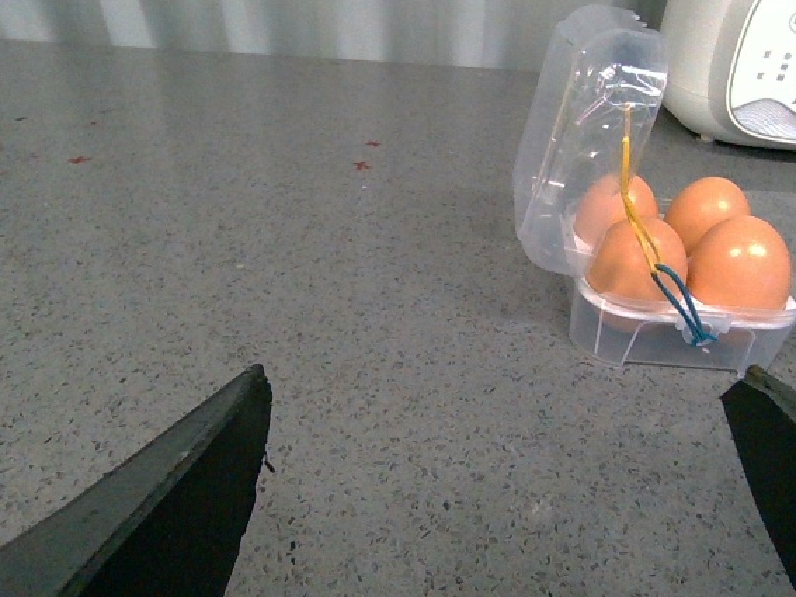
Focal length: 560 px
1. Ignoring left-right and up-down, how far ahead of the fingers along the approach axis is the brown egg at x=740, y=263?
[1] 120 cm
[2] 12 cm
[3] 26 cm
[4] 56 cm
[2] 12 cm
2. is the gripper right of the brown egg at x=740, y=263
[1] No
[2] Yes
[1] No
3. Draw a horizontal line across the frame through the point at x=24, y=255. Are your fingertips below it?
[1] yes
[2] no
[1] yes
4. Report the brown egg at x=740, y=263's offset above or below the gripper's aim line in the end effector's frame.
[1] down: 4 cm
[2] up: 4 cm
[1] down: 4 cm
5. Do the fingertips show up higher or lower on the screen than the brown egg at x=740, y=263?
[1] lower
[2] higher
[1] lower
